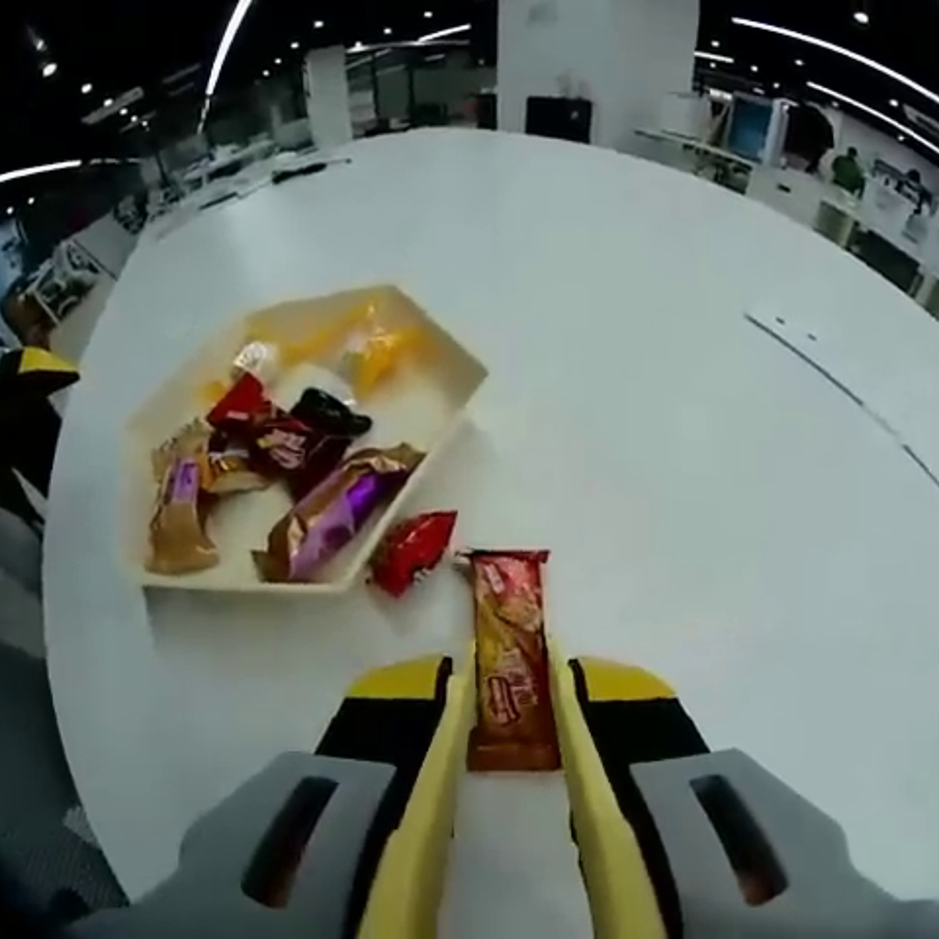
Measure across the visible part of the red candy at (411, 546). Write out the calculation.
Physical size ≈ 4.1 cm
Endpoints: (373, 581), (453, 511)
Size in pixels = √((453 - 373)² + (581 - 511)²) = 106 px
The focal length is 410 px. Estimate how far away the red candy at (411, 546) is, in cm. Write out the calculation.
Depth = focal length × physical size / size in pixels = 410 × 4.1 / 106 = 15.9 cm
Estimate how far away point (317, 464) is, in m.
0.172
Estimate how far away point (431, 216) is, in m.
0.411
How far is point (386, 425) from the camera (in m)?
0.200
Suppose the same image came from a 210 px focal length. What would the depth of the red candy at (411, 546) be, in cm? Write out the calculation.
Depth = focal length × physical size / size in pixels = 210 × 4.1 / 106 = 8.1 cm
